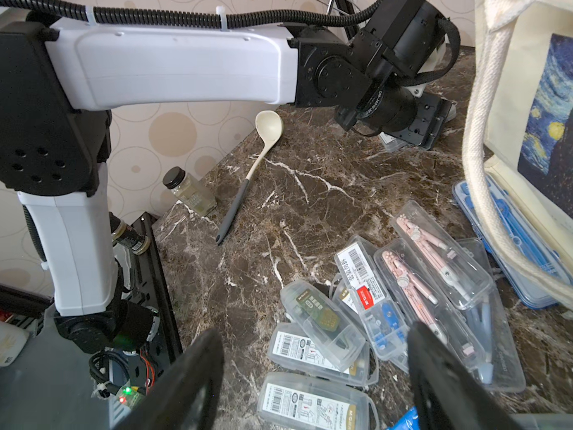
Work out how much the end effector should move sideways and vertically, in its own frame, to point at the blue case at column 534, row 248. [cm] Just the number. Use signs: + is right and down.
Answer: (+23.1, +10.3)
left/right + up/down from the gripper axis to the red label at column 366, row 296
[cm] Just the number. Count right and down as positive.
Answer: (+5.8, +16.5)
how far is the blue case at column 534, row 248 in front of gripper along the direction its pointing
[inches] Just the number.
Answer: 6.8
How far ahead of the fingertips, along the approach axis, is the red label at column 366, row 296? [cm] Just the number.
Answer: 16.7
